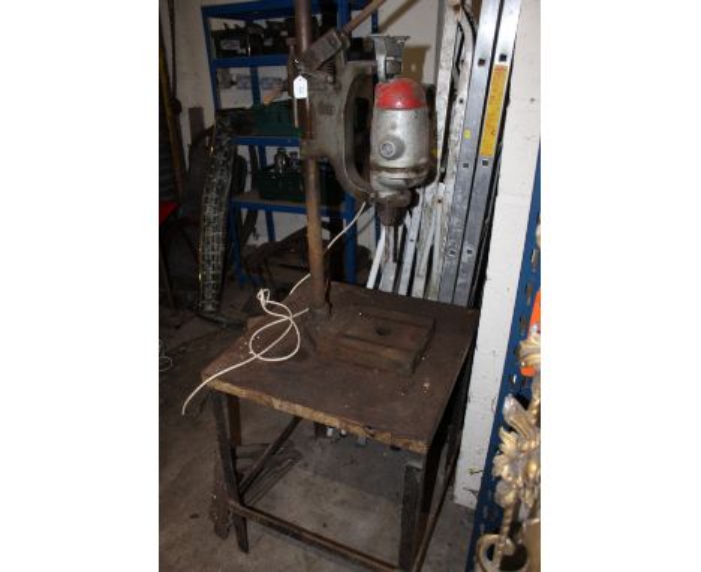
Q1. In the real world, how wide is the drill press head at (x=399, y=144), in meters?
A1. 0.140 m

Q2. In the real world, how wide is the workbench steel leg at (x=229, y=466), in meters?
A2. 0.038 m

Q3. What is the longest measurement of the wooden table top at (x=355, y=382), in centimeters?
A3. 67.0 cm

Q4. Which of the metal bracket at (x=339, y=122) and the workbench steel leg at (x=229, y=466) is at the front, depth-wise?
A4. the metal bracket

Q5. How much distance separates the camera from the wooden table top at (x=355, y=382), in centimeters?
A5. 136.8 cm

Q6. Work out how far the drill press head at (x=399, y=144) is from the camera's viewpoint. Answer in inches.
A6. 48.5 in

